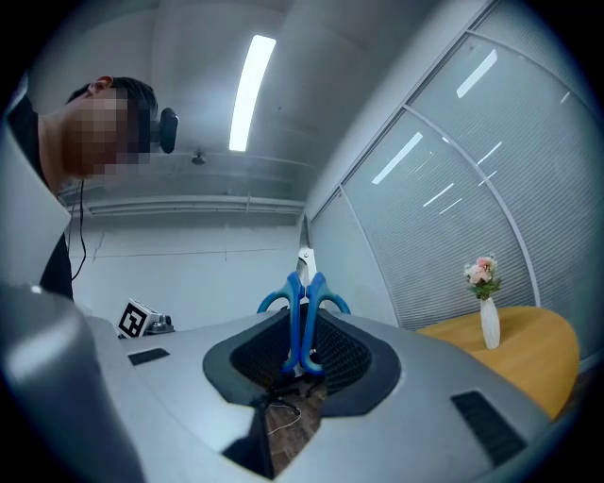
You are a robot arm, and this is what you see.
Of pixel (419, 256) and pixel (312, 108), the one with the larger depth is pixel (312, 108).
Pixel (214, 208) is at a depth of 1.91 metres.
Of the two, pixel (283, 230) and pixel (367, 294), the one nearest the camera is pixel (367, 294).
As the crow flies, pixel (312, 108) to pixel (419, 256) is 2.40 metres.
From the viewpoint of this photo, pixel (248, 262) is 2.14 metres away.
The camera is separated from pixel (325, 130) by 1.85 metres.
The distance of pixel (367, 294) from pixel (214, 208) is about 2.32 metres.
